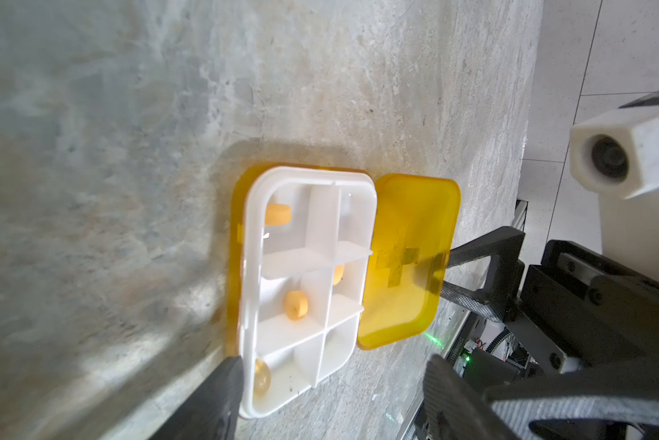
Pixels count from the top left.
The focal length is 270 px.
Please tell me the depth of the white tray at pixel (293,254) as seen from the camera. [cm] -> I'd say 10.6 cm.
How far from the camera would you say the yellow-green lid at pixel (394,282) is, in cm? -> 16.2 cm or so.
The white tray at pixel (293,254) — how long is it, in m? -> Probably 0.095 m.
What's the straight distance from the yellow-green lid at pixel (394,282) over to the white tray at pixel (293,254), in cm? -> About 8.0 cm apart.
